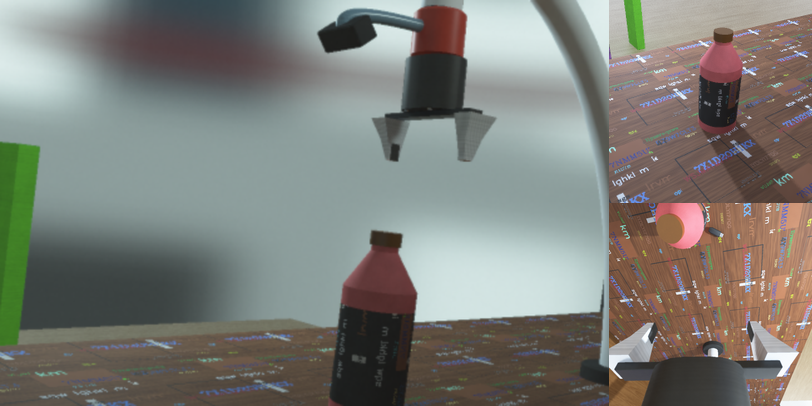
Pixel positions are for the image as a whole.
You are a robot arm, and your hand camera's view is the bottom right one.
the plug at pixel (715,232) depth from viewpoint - 30.0 centimetres.
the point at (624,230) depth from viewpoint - 31.2 centimetres.
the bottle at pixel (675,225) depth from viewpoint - 14.9 centimetres.
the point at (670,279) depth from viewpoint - 38.5 centimetres.
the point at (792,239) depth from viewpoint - 31.1 centimetres.
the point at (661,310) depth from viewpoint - 46.0 centimetres.
